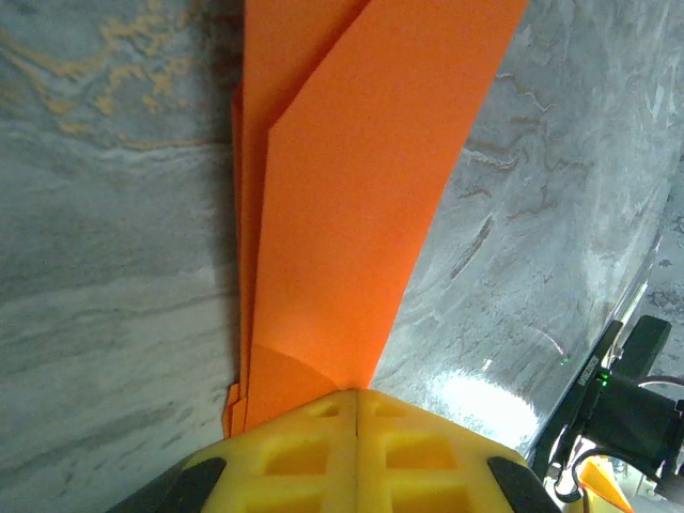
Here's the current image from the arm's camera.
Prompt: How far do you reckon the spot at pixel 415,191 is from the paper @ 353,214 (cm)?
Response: Roughly 1.8 cm

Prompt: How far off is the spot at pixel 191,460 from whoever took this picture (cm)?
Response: Roughly 6.4 cm

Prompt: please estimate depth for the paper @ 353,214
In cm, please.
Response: Roughly 7.1 cm

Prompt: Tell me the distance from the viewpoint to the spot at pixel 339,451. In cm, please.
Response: Roughly 6.6 cm

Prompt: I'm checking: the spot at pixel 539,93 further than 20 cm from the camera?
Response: No

